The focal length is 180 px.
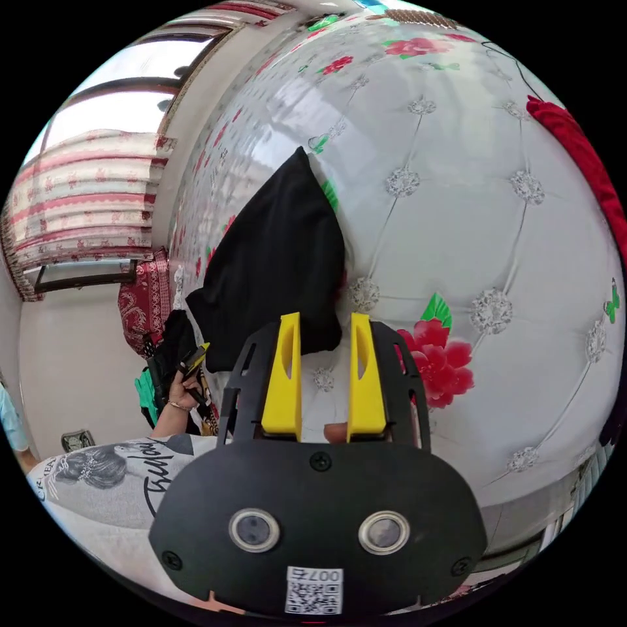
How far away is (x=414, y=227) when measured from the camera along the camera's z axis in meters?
0.148

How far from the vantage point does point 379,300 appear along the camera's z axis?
0.596 ft

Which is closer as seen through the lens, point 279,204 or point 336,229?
point 336,229

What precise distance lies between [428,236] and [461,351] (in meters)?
0.107

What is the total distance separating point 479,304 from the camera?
0.117 m

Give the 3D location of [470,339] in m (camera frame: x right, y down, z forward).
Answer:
(0.133, 0.015, 0.124)

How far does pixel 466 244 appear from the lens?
0.389 feet

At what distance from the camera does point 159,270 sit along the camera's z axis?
5.677 feet

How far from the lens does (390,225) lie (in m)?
0.163

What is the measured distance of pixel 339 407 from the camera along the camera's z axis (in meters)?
0.229

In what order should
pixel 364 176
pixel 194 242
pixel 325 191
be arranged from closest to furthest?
pixel 364 176, pixel 325 191, pixel 194 242

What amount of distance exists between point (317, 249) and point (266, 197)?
0.168 meters

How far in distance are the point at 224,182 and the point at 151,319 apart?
1.914m

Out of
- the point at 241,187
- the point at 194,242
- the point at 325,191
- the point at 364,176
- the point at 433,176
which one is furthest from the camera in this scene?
the point at 194,242

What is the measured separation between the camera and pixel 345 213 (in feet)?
0.643

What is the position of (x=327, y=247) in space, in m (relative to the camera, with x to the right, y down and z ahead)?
(0.014, -0.086, 0.200)

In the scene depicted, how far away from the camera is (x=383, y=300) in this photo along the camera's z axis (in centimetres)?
17.9

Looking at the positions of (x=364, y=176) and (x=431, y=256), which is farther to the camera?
(x=364, y=176)

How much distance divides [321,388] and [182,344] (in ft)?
2.765

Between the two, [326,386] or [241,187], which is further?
[241,187]

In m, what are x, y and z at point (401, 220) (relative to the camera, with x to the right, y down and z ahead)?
(0.085, -0.101, 0.155)

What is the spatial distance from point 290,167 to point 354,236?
0.164 meters

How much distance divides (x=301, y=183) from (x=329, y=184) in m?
0.039
